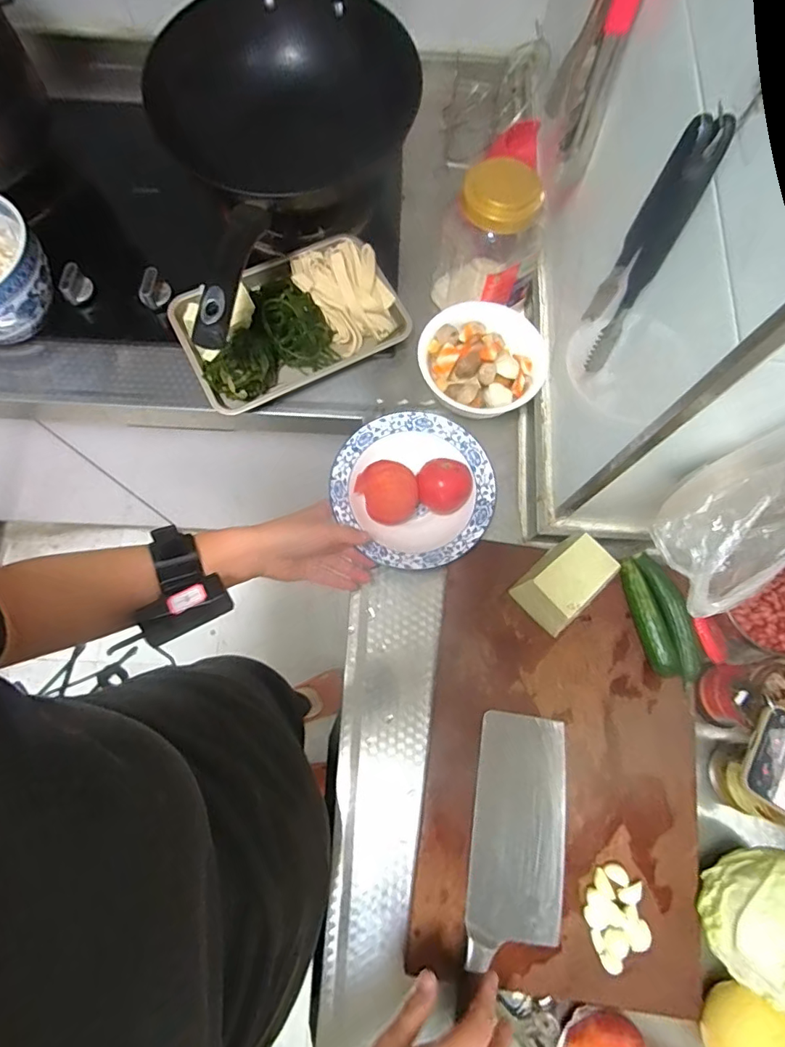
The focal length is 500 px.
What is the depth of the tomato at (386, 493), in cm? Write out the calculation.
Opposite edges: (386, 460), (386, 526)
Actual size ≈ 7.3 cm
Apparent size = 526 - 460 = 66 px
Distance = focal length * actual size / apparent size = 500 * 7.3 / 66 = 55.3 cm
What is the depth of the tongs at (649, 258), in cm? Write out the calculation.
Opposite edges: (728, 113), (583, 371)
Actual size ≈ 21.6 cm
Apparent size = sqrt((728 - 583)^2 + (371 - 113)^2) = 296 px
Distance = focal length * actual size / apparent size = 500 * 21.6 / 296 = 36.5 cm
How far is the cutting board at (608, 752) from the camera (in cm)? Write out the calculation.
Opposite edges: (617, 578), (571, 1000)
Actual size ≈ 42.4 cm
Apparent size = sqrt((617 - 571)^2 + (1000 - 578)^2) = 424 px
Distance = focal length * actual size / apparent size = 500 * 42.4 / 424 = 50.0 cm
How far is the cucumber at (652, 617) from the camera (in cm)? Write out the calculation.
Opposite edges: (624, 560), (670, 678)
Actual size ≈ 13.3 cm
Apparent size = sqrt((670 - 624)^2 + (678 - 560)^2) = 127 px
Distance = focal length * actual size / apparent size = 500 * 13.3 / 127 = 52.4 cm
